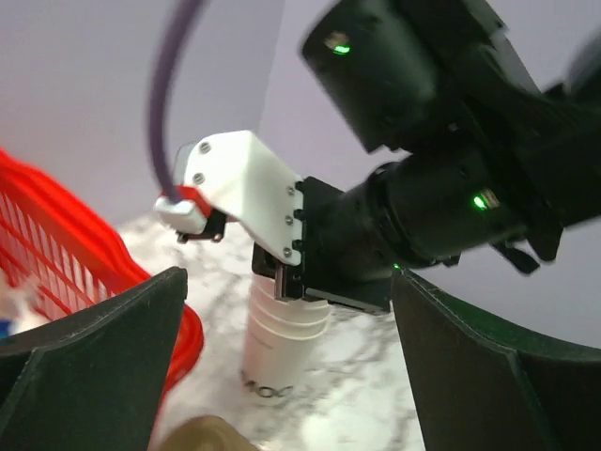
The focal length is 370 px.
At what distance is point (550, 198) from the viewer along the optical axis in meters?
0.125

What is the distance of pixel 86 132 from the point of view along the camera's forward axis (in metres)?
0.456

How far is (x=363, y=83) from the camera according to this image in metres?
0.153

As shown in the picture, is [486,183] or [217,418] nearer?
[486,183]

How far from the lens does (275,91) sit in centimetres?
67.0

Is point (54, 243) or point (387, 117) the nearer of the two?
point (387, 117)

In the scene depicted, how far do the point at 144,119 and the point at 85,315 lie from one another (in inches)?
18.89

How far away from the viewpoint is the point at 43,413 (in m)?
0.068

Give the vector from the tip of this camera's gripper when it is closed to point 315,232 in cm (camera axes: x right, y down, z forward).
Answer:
(1.4, -1.7, 7.0)

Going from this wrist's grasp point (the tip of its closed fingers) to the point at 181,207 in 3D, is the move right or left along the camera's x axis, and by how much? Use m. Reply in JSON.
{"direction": "left", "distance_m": 0.051}

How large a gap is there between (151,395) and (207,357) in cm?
38.1

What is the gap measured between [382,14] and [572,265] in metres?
0.495

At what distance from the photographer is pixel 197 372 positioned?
45.6cm

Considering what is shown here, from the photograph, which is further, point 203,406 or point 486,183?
point 203,406

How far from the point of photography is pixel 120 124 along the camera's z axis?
485mm

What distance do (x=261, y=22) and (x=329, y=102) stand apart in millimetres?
162

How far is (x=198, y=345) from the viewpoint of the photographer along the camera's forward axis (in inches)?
9.03

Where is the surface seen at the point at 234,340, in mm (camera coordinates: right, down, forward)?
(-93, 150, 499)

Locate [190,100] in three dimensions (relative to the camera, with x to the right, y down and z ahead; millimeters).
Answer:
(-170, -196, 553)

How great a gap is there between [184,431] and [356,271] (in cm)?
21.3

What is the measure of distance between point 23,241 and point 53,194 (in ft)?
0.303

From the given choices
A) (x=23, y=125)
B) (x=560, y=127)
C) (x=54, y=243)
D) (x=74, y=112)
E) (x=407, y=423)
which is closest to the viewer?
(x=560, y=127)

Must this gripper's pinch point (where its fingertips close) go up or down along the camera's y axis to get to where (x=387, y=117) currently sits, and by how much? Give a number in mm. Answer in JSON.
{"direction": "up", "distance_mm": 66}

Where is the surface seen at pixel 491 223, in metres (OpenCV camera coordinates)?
(0.078, -0.003, 0.152)

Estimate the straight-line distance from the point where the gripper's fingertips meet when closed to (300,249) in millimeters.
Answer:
62

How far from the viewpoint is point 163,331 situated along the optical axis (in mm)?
126

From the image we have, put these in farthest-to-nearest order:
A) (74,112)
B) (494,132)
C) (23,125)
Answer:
(74,112), (23,125), (494,132)
